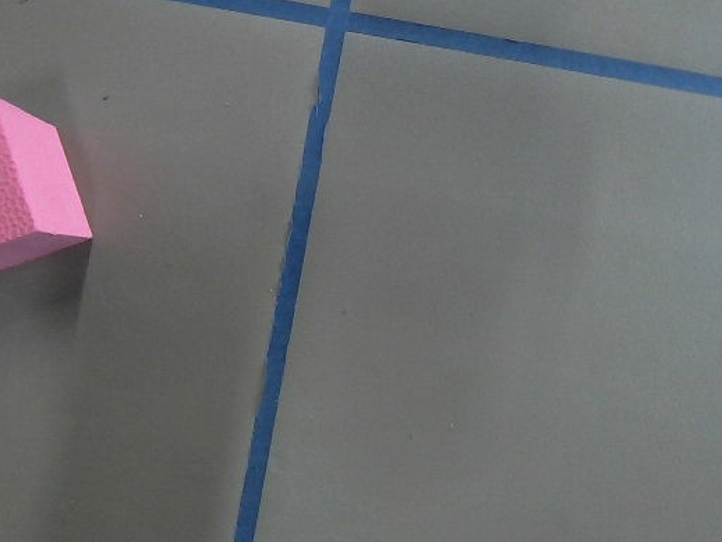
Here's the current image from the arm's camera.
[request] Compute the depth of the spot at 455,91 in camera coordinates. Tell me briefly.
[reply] Roughly 32.9cm from the viewpoint.
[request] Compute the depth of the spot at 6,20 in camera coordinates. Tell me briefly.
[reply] Roughly 32.1cm from the viewpoint.
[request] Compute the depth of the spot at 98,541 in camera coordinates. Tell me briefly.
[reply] Roughly 32.4cm from the viewpoint.
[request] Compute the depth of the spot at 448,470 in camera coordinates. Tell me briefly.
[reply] Roughly 33.0cm from the viewpoint.
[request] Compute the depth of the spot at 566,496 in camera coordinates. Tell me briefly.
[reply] Roughly 33.3cm from the viewpoint.
